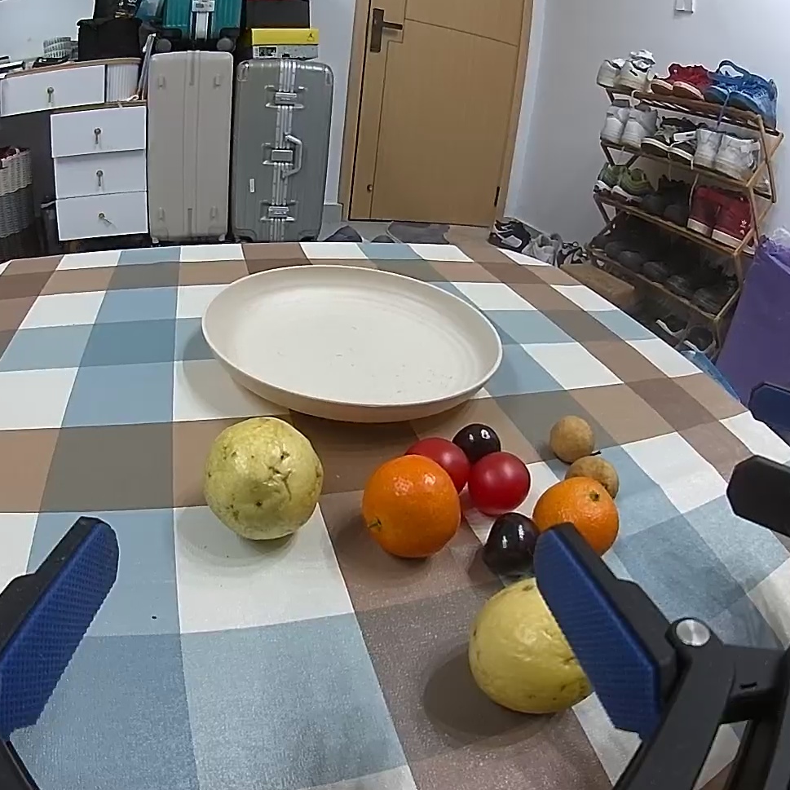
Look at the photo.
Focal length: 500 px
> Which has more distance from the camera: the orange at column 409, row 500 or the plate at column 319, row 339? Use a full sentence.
Between the plate at column 319, row 339 and the orange at column 409, row 500, the greater distance from the camera belongs to the plate.
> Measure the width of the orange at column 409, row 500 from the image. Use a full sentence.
The true width of the orange at column 409, row 500 is 3.7 cm.
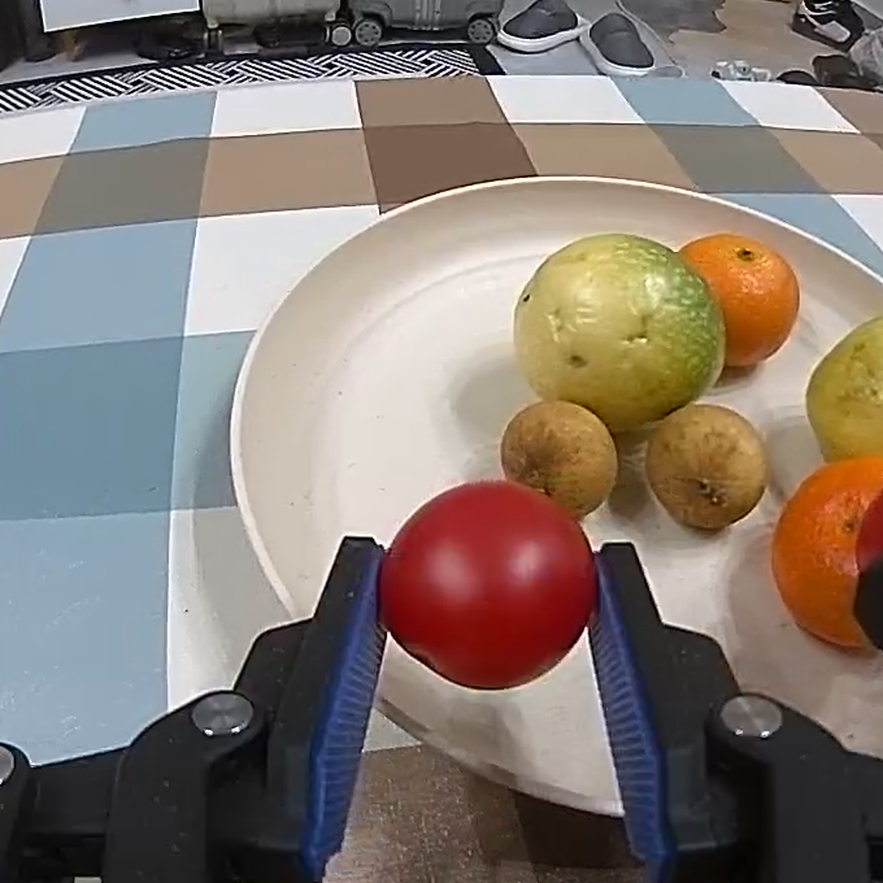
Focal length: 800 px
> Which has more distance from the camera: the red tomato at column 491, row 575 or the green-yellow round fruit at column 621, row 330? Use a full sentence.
Between the green-yellow round fruit at column 621, row 330 and the red tomato at column 491, row 575, the greater distance from the camera belongs to the green-yellow round fruit.
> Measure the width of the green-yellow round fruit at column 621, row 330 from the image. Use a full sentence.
The true width of the green-yellow round fruit at column 621, row 330 is 4.7 cm.
